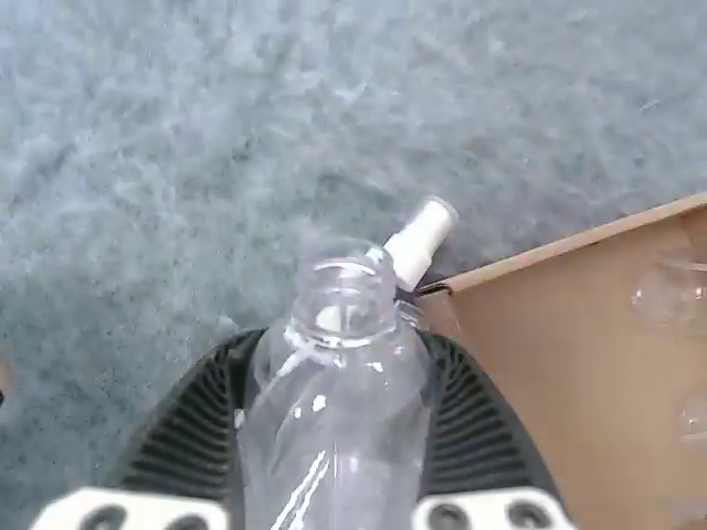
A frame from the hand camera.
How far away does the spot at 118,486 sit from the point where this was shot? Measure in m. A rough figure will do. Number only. 0.08
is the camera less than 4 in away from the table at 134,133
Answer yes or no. No
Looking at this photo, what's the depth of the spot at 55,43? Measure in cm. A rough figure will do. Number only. 22
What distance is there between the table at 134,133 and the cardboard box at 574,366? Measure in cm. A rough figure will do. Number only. 23
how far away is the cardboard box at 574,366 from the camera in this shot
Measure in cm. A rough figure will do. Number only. 24
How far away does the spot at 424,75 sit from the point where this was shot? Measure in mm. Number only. 245
